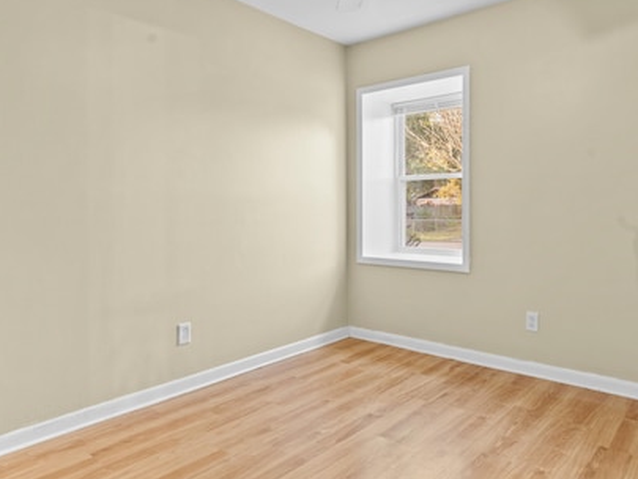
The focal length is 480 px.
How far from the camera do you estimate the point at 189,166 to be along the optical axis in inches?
122

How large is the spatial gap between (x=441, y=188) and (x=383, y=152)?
2.12 feet

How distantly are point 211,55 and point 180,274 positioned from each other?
1429 millimetres

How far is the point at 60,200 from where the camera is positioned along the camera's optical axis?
8.43 ft

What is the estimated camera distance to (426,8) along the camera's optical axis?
3.28m

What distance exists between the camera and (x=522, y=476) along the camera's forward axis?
2.03 metres

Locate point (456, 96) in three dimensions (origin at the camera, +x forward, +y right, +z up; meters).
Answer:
(3.90, 1.15, 1.19)

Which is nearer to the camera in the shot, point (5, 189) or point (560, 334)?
point (5, 189)

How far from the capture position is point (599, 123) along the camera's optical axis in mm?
2792

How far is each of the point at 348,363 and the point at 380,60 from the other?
2.43m

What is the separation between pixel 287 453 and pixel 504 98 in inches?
101

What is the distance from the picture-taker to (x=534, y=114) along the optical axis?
10.1ft

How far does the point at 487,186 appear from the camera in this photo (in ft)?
10.9

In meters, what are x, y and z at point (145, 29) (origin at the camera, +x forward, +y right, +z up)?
(2.84, -1.00, 1.23)

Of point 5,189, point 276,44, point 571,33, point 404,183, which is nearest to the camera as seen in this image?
point 5,189

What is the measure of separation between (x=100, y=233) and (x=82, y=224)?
10 cm

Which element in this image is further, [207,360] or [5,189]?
[207,360]

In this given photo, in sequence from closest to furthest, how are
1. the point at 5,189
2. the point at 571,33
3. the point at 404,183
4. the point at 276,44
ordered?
1. the point at 5,189
2. the point at 571,33
3. the point at 276,44
4. the point at 404,183

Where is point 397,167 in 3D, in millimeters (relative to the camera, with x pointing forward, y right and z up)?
(4400, 737, 668)

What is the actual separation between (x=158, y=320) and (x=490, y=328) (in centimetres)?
220

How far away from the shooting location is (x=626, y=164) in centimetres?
270

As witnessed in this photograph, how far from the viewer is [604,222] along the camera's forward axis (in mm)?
2807

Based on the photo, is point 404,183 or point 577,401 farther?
point 404,183
